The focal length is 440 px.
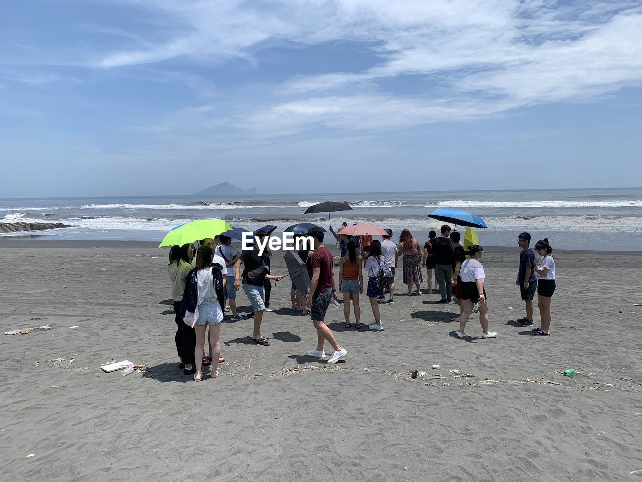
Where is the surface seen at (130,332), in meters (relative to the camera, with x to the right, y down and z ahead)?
(-3.43, 1.64, 7.83)

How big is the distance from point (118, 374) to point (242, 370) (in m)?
1.63

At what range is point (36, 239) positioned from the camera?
2597 cm

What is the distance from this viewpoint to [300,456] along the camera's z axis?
391 centimetres

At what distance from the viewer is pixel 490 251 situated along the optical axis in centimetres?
1845

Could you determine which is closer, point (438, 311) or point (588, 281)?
point (438, 311)

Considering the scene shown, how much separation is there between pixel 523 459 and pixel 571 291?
333 inches

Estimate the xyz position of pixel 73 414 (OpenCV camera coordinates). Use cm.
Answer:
(-266, 186, 468)

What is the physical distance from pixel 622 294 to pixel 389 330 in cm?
642

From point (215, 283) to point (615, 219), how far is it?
34345 mm

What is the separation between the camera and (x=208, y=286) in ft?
17.1

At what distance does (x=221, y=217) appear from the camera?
146 ft

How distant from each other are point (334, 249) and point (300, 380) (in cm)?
1401

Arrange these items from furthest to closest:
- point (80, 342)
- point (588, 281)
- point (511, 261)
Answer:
point (511, 261) > point (588, 281) > point (80, 342)

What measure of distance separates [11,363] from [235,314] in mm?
3695

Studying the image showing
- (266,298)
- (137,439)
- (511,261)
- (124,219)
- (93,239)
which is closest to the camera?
(137,439)

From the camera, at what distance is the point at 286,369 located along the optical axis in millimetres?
5957

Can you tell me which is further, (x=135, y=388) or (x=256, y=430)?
(x=135, y=388)

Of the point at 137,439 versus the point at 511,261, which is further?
the point at 511,261

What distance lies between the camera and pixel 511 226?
30.3 metres

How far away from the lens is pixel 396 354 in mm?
6605

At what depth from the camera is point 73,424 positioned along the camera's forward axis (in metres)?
4.48

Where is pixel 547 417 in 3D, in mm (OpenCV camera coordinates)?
(2374, 1850, 4559)
